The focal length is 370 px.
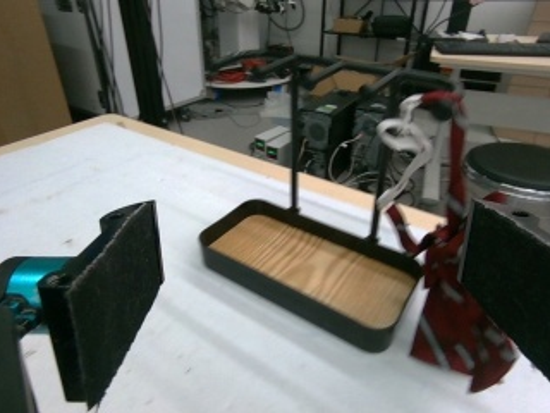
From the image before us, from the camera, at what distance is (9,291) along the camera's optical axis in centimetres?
6.8

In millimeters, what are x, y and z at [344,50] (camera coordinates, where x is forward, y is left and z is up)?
(2962, -552, 1236)

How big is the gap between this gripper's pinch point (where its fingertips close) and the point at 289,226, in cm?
30.1

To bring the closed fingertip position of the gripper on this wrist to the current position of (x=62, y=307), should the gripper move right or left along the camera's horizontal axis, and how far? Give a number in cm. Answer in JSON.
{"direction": "left", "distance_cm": 4.2}

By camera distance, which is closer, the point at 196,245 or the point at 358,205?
the point at 196,245

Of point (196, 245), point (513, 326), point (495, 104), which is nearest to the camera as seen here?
point (513, 326)

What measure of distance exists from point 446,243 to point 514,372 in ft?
0.372

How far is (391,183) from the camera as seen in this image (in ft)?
6.007

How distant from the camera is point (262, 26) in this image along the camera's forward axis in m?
3.245

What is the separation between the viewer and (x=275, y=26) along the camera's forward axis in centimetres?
333.9

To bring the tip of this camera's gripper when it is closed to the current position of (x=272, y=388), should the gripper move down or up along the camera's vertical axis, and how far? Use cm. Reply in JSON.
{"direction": "down", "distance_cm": 12.3}

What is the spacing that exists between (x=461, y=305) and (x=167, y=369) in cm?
21.7

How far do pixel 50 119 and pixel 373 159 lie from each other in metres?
1.639

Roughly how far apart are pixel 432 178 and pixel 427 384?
161.8 centimetres

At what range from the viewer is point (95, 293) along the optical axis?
0.067 meters

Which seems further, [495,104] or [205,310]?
[495,104]

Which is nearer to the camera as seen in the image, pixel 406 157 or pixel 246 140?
pixel 406 157

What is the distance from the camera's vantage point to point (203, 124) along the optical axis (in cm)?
244.4

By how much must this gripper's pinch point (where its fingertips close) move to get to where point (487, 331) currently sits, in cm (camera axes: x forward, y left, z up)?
(9.9, -11.2, -6.4)

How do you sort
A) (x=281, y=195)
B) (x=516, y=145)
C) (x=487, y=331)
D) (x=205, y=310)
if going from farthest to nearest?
(x=516, y=145)
(x=281, y=195)
(x=205, y=310)
(x=487, y=331)

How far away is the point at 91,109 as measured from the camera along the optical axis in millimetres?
2244

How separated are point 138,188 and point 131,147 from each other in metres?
0.146

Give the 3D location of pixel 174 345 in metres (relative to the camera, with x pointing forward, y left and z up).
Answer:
(0.295, 0.080, -0.110)

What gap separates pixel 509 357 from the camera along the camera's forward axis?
19.3cm

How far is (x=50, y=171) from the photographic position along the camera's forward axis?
1.796ft

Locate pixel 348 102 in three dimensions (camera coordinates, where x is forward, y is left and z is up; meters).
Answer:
(1.769, -0.345, 0.493)

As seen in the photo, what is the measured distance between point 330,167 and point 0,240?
59.02 inches
